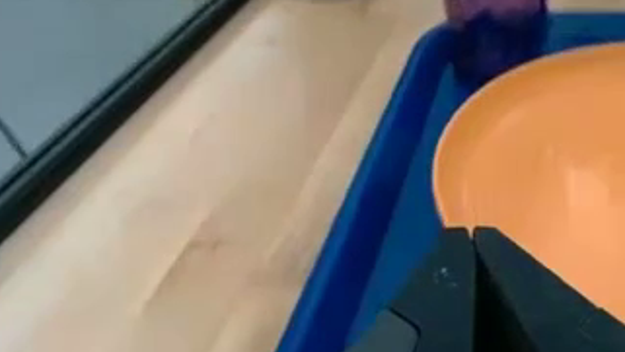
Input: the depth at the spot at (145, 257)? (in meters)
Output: Roughly 0.379 meters from the viewpoint.
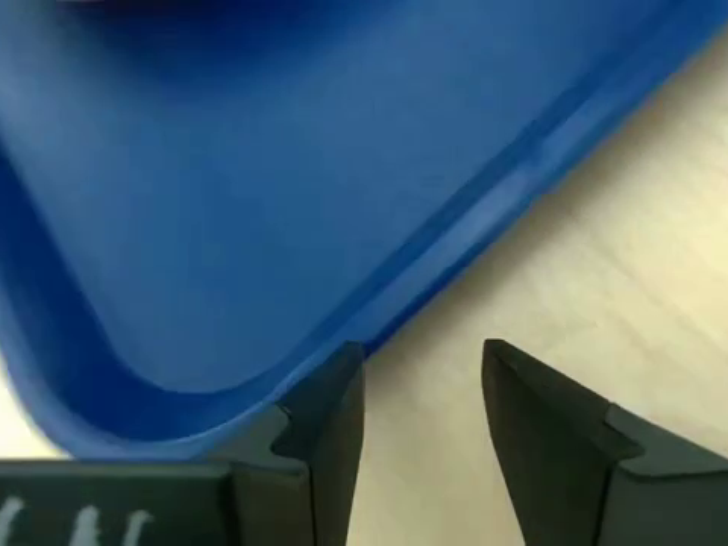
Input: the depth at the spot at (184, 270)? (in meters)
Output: Roughly 0.159 meters from the viewpoint.
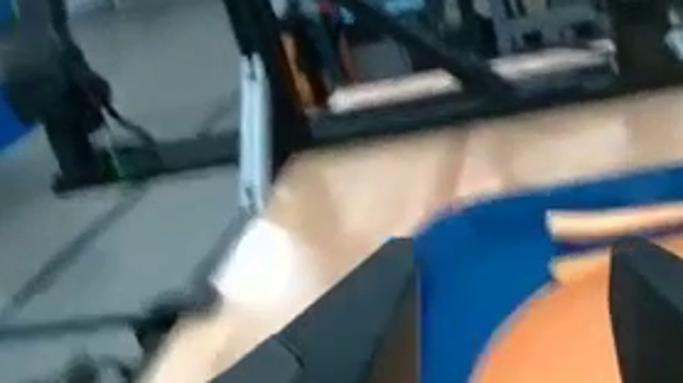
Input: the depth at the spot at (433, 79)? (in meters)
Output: Roughly 0.817 meters from the viewpoint.
